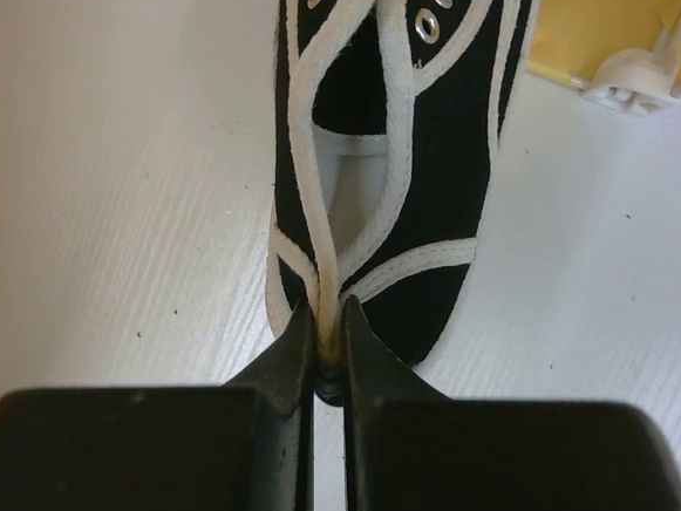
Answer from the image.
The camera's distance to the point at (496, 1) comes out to 6 inches.
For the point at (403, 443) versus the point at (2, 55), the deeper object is the point at (2, 55).
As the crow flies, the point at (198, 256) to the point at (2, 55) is 5 inches.
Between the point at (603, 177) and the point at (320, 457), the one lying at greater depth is the point at (603, 177).
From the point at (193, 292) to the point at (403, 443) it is 7 inches.
